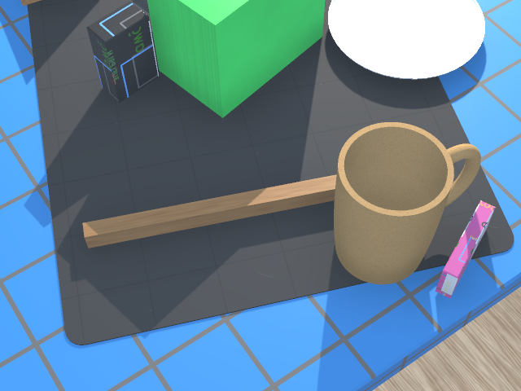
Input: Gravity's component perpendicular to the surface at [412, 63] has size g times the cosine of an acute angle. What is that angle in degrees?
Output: 0°
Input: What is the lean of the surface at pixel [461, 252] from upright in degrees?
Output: 90°
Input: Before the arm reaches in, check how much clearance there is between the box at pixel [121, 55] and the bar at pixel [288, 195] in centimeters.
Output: 11.7 centimetres
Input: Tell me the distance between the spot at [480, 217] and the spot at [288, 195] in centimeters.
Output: 13.5 centimetres
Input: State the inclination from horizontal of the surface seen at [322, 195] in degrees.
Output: 89°
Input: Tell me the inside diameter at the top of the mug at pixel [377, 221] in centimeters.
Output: 6.4 centimetres
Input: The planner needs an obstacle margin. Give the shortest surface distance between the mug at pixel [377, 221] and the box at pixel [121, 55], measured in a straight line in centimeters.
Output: 19.7 centimetres
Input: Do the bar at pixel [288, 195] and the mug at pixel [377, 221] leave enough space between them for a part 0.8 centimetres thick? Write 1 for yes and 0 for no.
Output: 1
